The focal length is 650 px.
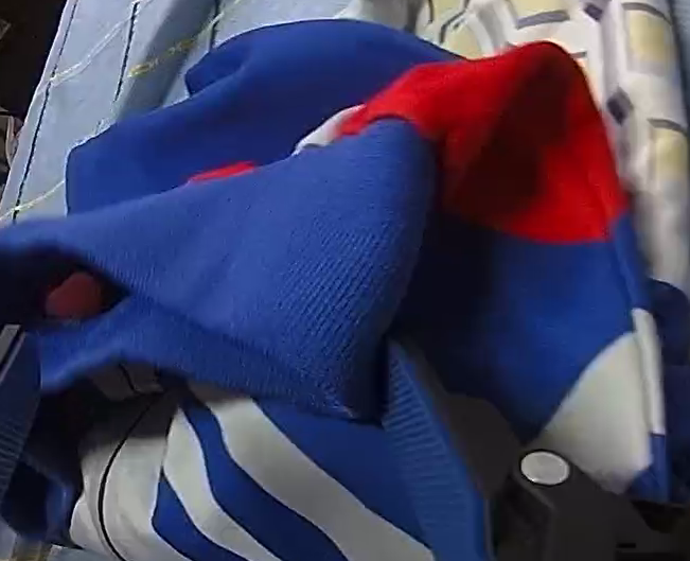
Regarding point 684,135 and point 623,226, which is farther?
point 684,135

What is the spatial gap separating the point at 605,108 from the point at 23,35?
1.980m

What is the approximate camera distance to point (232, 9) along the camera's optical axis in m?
0.367

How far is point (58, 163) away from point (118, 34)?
0.132m

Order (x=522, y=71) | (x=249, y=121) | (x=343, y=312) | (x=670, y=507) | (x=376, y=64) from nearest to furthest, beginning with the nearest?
(x=670, y=507) < (x=343, y=312) < (x=522, y=71) < (x=376, y=64) < (x=249, y=121)

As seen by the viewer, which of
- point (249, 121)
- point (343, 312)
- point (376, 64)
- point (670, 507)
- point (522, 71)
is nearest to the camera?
point (670, 507)

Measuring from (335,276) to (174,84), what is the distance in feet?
1.100

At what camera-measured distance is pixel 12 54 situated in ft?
5.875

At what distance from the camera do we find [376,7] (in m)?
0.233

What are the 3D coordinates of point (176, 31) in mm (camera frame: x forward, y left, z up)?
(401, 110, 166)

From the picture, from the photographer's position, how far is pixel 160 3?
0.479 meters

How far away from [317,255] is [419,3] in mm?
157

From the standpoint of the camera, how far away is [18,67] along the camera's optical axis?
1852mm

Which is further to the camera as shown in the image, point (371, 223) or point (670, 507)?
point (371, 223)

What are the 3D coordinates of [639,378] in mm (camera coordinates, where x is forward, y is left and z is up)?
(110, -54, -19)

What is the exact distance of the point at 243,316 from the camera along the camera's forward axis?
0.387 ft

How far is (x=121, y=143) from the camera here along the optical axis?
0.254 meters

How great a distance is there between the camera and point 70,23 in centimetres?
66.7

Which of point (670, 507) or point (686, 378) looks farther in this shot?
point (686, 378)

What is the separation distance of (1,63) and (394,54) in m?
2.094

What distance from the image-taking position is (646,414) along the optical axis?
108mm

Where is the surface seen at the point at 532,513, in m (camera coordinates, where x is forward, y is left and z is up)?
(0.080, -0.026, -0.031)

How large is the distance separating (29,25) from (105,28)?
1392 millimetres
